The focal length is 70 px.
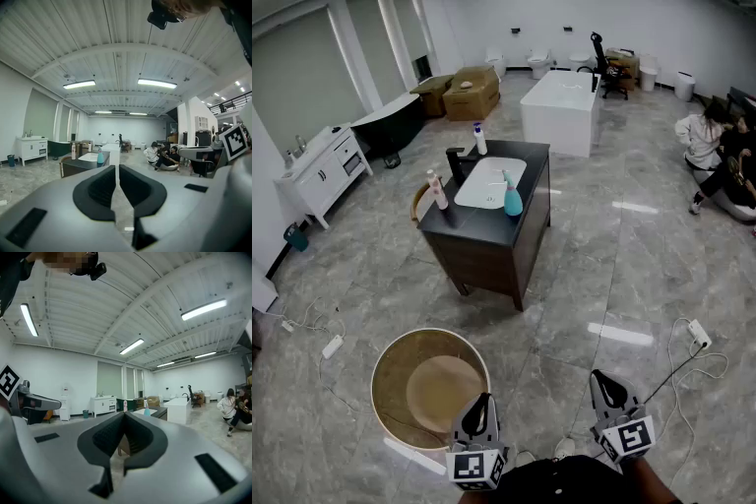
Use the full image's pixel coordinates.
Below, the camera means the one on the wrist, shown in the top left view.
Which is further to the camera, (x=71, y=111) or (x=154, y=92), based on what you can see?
(x=71, y=111)

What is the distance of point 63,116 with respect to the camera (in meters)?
3.12

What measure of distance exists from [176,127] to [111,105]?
13.851 feet

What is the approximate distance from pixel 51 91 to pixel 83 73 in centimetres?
192.5

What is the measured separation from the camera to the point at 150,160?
260.5 centimetres

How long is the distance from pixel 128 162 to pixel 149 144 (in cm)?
270.9

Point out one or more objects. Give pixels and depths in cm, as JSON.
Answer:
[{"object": "spray bottle", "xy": [100, 157], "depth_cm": 79.6}]

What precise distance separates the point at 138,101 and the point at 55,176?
4.30 metres

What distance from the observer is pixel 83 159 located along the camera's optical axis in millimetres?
840

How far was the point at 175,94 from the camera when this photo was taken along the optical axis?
2851 mm

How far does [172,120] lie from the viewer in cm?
527.3

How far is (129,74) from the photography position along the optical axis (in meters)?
1.93

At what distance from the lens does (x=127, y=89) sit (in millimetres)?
2736

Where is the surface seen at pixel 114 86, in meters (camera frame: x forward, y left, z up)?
(2.547, 0.380, 1.478)

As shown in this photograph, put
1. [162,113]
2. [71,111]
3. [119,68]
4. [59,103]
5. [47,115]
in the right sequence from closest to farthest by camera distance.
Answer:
[119,68] < [47,115] < [59,103] < [71,111] < [162,113]

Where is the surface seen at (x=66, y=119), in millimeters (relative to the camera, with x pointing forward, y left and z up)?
(3319, 3285, 353)

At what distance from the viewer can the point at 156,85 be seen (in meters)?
1.92

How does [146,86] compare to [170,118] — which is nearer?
[146,86]
